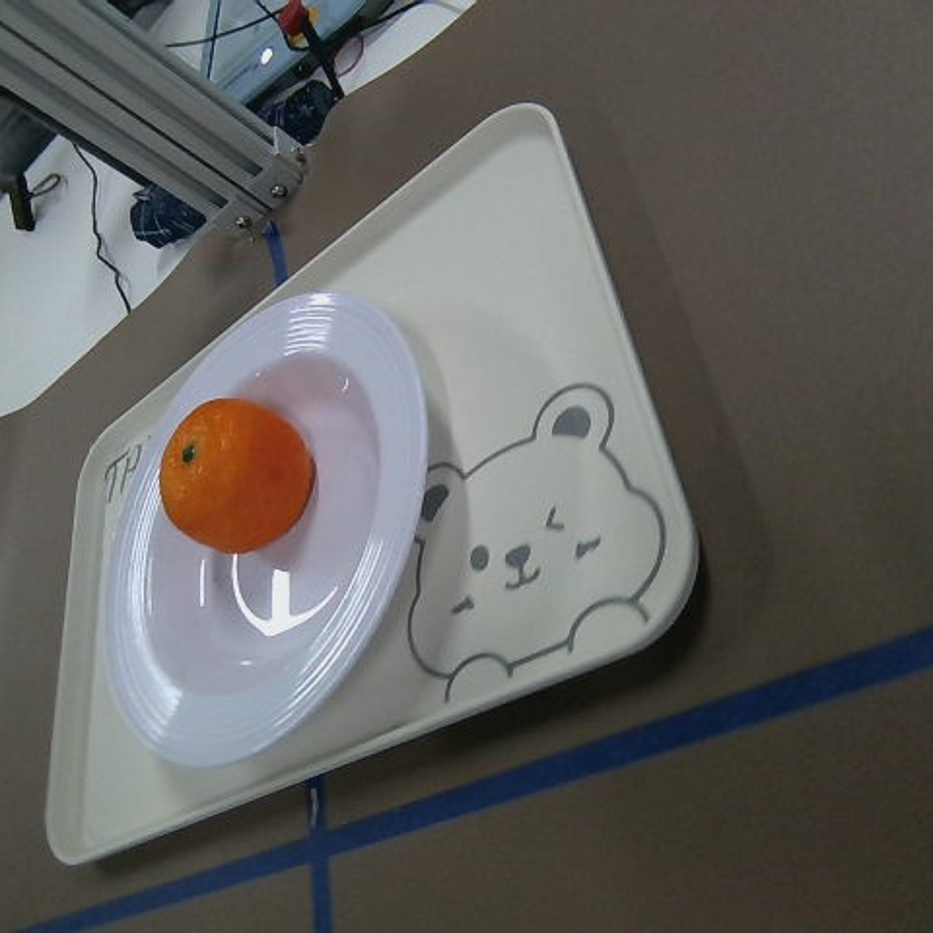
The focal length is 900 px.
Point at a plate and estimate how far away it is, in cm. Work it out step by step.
Position in the image: (228, 646)
Edges: (177, 761), (355, 298)
Size in the image = sqrt((355 - 177)**2 + (761 - 298)**2) = 496 px
True size ~ 21.6 cm
Distance = focal length * true size / size in the image = 900 * 21.6 / 496 = 39.2 cm
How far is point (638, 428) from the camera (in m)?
0.32
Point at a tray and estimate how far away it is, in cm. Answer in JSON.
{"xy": [552, 564], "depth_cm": 32.9}
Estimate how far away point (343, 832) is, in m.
0.35
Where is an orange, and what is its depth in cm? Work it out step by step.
Position in the image: (238, 465)
Edges: (168, 442), (302, 509)
Size in the image = sqrt((302 - 168)**2 + (509 - 442)**2) = 150 px
True size ~ 7.1 cm
Distance = focal length * true size / size in the image = 900 * 7.1 / 150 = 42.6 cm
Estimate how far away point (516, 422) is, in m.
0.36
